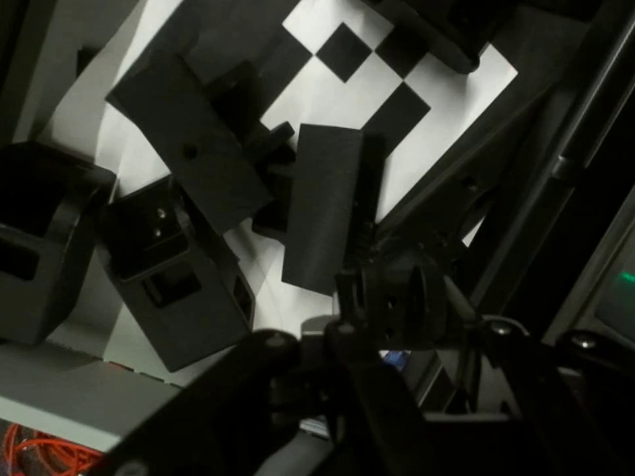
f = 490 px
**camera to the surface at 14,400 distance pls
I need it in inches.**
8.6

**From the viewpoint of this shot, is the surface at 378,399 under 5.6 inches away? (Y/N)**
Y.

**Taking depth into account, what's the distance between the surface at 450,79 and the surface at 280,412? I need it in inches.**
7.7

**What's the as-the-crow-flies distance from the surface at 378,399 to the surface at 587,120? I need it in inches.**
7.3

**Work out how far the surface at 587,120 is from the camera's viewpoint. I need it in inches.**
8.5

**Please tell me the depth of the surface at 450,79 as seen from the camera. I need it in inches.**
9.8

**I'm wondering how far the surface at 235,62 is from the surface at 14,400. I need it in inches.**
7.4

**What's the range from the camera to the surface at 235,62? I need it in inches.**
9.4

